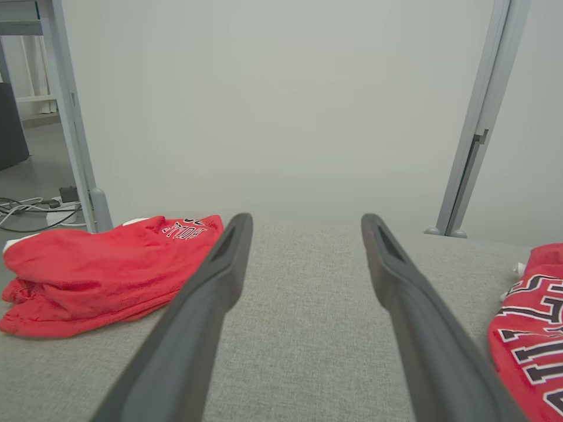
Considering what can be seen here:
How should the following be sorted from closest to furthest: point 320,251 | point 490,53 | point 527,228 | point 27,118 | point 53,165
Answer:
point 320,251 < point 490,53 < point 527,228 < point 53,165 < point 27,118

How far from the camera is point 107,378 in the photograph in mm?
229

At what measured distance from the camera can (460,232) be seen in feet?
2.302

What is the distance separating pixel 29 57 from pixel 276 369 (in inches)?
138.89

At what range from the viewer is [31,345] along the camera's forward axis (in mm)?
257

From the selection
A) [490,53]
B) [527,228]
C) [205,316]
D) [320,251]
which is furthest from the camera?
[527,228]

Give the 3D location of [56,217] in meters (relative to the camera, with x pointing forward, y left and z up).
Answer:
(1.198, 0.871, -0.024)

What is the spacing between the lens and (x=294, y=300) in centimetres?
29.6

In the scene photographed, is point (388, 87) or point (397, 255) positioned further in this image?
point (388, 87)

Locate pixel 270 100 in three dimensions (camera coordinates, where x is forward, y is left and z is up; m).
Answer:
(0.682, 0.026, 0.260)

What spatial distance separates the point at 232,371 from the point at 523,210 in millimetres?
771

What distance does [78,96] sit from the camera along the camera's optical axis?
0.789 m

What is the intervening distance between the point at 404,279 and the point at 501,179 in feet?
2.464

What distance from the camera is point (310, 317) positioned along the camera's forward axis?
27.4cm

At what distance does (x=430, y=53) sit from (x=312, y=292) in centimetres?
56.8

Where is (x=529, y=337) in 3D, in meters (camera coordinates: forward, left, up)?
(0.207, -0.200, -0.104)

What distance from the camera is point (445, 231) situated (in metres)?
0.707

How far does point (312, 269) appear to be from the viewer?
341 mm

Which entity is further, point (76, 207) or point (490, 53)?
point (76, 207)

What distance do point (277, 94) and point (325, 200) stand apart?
288 mm

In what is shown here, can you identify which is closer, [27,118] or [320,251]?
[320,251]

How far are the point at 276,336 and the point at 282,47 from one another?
23.71 inches

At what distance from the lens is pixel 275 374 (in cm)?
22.6
